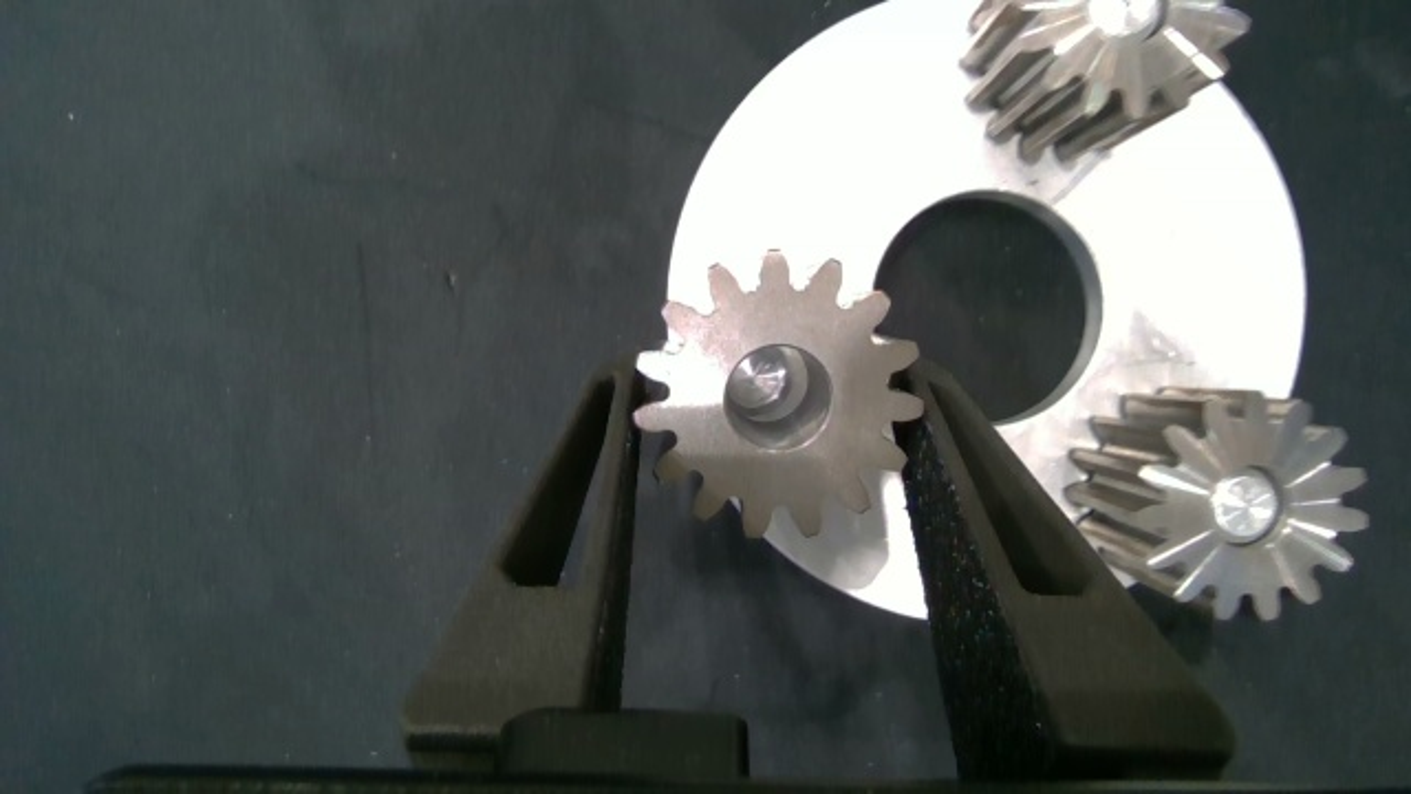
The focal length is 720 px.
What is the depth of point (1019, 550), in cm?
8.7
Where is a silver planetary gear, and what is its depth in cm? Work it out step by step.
Position in the image: (781, 406)
Opposite edges: (778, 254), (778, 508)
Apparent size = 508 - 254 = 254 px
Physical size ~ 3.7 cm
Depth = focal length * physical size / apparent size = 720 * 3.7 / 254 = 10.5 cm
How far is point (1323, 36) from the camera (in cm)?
16.4
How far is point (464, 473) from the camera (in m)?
0.162
